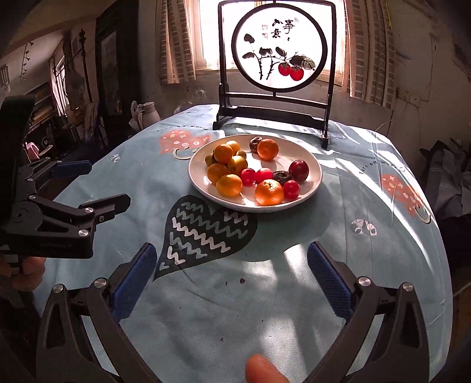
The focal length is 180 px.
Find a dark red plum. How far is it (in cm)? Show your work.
Location: (298, 170)
Endpoints: (290, 165), (308, 175)
Size in pixels = sqrt((308 - 290)^2 + (175 - 165)^2) = 21 px
Actual size ≈ 3.8 cm
Distance = focal length * actual size / size in pixels = 180 * 3.8 / 21 = 32.6 cm
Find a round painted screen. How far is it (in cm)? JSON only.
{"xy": [278, 50], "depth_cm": 39.7}
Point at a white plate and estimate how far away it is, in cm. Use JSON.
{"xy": [312, 165], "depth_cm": 34.6}
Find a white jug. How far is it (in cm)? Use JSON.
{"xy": [148, 115], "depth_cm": 99.0}
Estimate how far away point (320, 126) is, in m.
0.493
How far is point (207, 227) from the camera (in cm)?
27.3
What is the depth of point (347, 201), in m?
0.281
